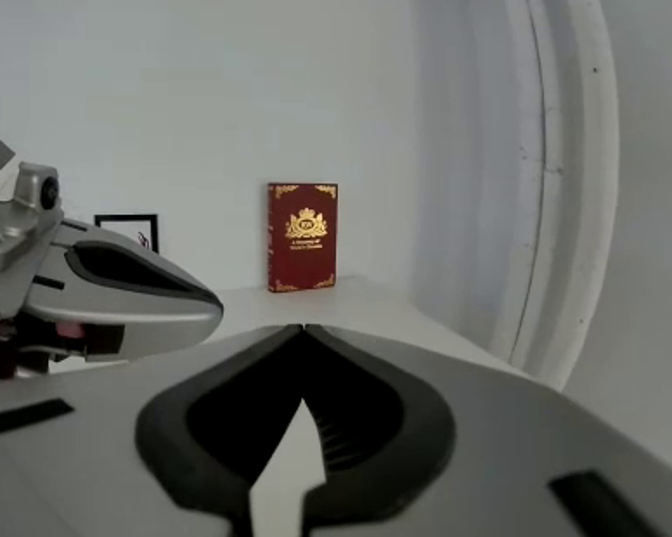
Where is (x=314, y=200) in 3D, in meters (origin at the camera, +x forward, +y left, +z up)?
(0.628, 0.052, 0.167)

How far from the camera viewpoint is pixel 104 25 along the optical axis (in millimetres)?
299

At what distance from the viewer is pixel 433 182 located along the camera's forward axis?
2.761ft

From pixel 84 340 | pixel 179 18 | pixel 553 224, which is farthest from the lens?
pixel 553 224

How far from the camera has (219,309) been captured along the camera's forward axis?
133 millimetres

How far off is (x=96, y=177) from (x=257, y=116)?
1.371 ft

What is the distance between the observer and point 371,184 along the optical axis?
73.7cm

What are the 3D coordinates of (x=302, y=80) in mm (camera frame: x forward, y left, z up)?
(556, 81, 481)

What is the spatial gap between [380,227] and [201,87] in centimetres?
63.0

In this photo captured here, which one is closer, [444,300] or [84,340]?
[84,340]

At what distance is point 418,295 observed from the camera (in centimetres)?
95.3

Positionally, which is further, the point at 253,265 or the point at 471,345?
the point at 253,265

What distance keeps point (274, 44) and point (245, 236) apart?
511mm

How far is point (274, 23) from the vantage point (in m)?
0.471

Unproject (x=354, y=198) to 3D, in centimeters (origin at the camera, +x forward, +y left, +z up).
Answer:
(72.6, -5.4, 19.7)

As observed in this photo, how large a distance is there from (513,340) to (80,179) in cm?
123.2

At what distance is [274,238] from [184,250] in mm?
223

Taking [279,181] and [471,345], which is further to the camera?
[279,181]

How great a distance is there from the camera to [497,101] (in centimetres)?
78.4

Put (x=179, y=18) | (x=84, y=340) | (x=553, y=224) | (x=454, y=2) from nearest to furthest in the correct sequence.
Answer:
1. (x=84, y=340)
2. (x=179, y=18)
3. (x=553, y=224)
4. (x=454, y=2)

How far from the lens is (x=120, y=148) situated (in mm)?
434

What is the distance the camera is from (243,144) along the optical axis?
1.813ft

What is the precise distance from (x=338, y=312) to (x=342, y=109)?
20.79 inches
